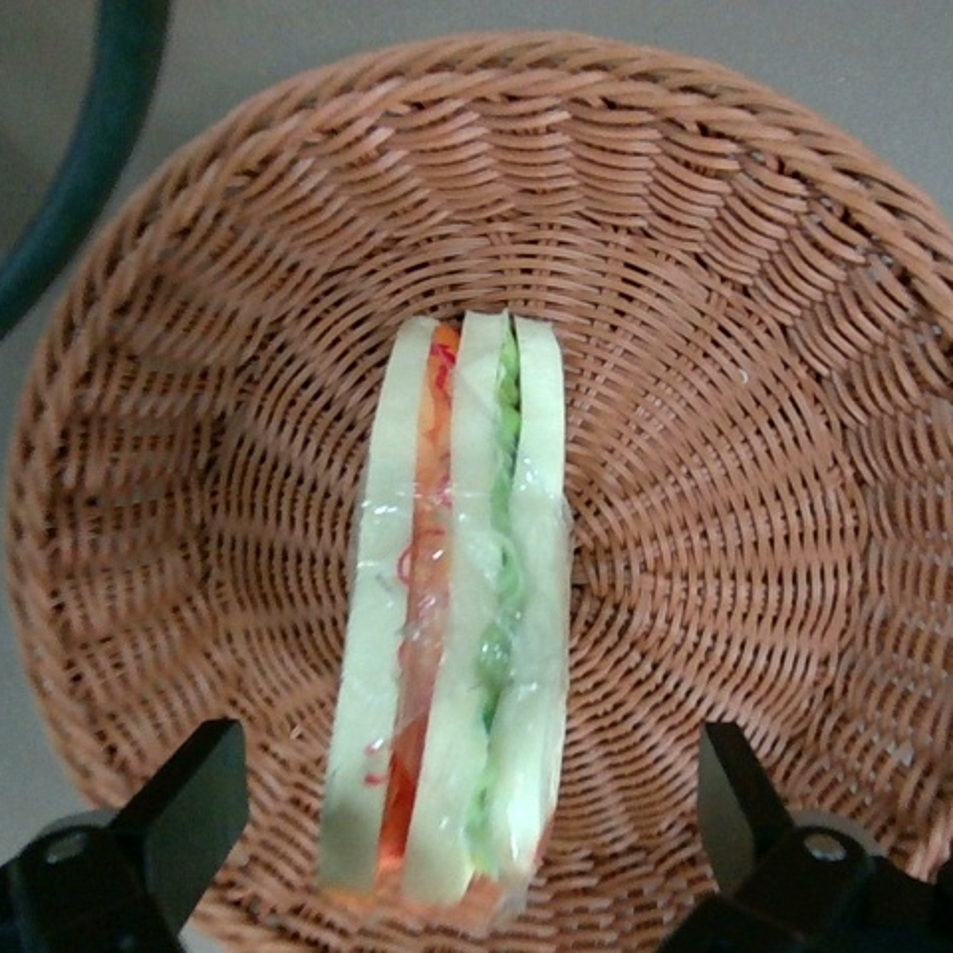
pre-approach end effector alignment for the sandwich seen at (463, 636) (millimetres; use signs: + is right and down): (-3, -20)
